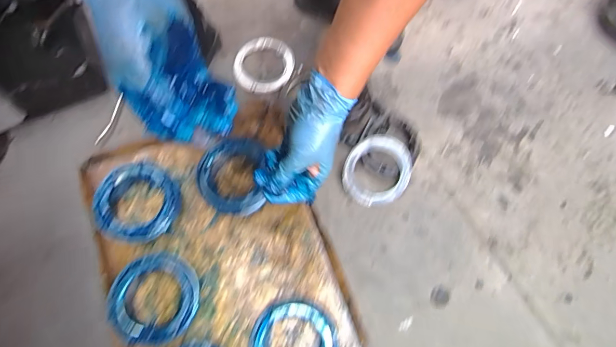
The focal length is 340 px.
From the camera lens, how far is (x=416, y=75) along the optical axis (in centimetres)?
73.3

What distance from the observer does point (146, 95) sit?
0.258m

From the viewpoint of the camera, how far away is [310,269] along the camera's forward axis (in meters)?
0.605

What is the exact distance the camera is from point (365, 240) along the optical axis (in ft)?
2.059

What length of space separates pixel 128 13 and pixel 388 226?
529 mm

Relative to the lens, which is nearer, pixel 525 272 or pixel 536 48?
pixel 525 272

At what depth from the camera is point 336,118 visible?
1.207 ft

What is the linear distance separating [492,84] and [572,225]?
317mm

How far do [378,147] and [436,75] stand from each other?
24.5 centimetres

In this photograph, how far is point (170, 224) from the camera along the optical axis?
0.606m

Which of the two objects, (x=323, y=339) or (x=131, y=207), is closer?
(x=323, y=339)

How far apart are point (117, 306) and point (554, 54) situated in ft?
3.257

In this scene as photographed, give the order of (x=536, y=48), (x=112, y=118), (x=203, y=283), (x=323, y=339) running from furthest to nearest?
(x=536, y=48)
(x=112, y=118)
(x=203, y=283)
(x=323, y=339)

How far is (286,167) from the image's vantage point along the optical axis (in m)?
0.386

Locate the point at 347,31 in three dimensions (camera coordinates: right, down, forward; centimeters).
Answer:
(3.9, -14.0, 33.5)

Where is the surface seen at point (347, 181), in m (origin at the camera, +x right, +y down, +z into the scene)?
(0.074, 0.014, 0.632)

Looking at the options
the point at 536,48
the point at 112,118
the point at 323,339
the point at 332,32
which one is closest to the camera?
the point at 332,32

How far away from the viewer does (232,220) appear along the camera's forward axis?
0.631 metres

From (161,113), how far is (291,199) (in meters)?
0.199

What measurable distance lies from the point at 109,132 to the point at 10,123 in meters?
0.201

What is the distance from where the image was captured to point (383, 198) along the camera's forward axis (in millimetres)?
641

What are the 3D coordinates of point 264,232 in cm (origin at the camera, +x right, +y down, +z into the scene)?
(-8.1, 10.8, 62.7)
